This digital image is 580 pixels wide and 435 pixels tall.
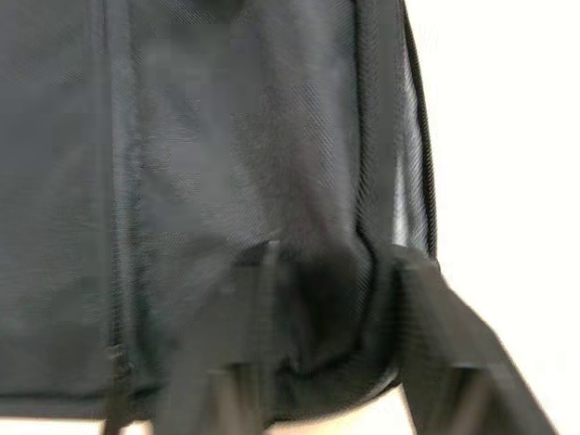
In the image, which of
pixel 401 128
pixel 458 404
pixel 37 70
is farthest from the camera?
pixel 37 70

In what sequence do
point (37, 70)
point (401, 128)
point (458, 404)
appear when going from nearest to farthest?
point (458, 404) < point (401, 128) < point (37, 70)

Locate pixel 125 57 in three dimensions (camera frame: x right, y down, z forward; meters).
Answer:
(-0.052, -0.051, 0.115)

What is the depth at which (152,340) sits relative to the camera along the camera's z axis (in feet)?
0.321

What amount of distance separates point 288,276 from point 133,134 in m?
0.064

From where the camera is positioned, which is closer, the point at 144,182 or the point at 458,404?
the point at 458,404

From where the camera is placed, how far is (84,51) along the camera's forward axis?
0.122 metres

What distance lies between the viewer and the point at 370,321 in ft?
0.259

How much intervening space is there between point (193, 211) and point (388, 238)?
54 mm

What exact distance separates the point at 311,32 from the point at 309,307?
0.070m

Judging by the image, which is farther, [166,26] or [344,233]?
[166,26]

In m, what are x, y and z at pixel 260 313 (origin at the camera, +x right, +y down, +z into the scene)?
(-0.005, 0.017, 0.065)

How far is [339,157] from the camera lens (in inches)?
3.43

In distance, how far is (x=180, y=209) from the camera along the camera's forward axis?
0.339 ft

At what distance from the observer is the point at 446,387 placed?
2.36 inches

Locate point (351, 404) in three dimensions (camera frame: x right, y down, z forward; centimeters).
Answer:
(1.4, 4.2, 8.2)

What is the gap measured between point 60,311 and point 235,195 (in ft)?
0.210

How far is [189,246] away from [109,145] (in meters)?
0.042

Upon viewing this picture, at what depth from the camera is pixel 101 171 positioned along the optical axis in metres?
0.110

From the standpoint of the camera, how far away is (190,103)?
0.357ft

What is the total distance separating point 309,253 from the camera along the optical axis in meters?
0.088
